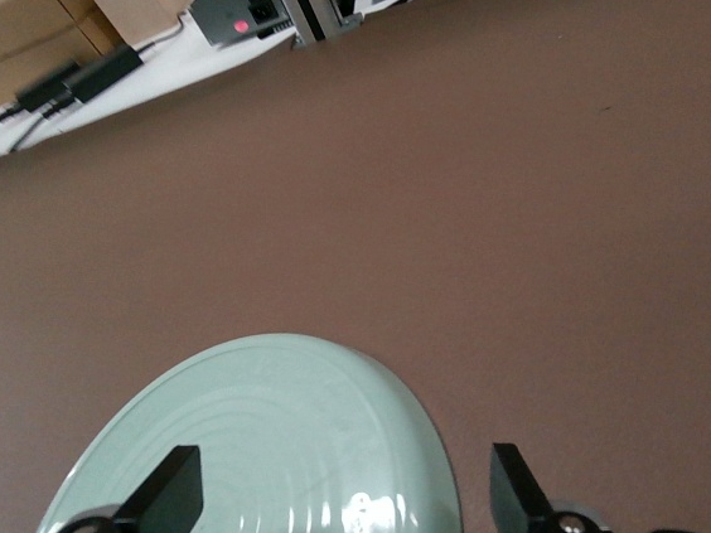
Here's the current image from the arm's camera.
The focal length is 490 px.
1. Out of pixel (707, 492) and pixel (328, 383), which one is the farther away?
pixel (328, 383)
2. Please determine how far apart pixel (479, 275) and pixel (400, 498) are.
11.2 centimeters
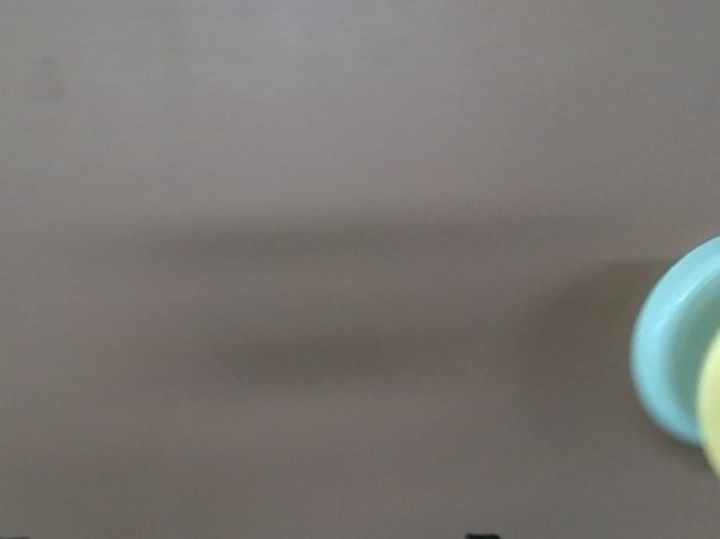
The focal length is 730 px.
3. Please determine how far apart pixel (453, 70) and pixel (484, 387) are.
24.4 centimeters
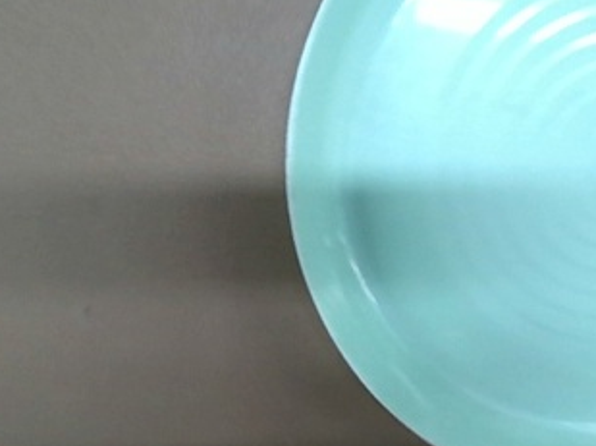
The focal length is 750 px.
4. Please determine how far apart pixel (452, 8) and pixel (99, 197) are.
10.9 centimeters
